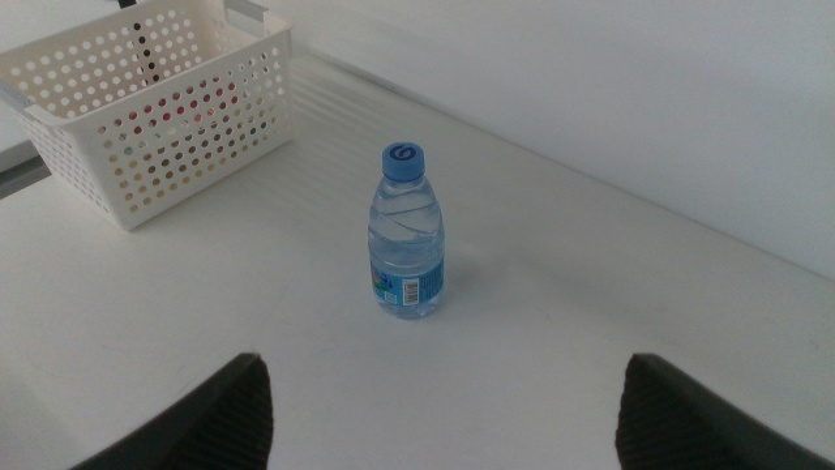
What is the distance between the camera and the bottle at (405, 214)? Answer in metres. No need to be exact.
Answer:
About 0.44 meters from the camera.
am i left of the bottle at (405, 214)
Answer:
no
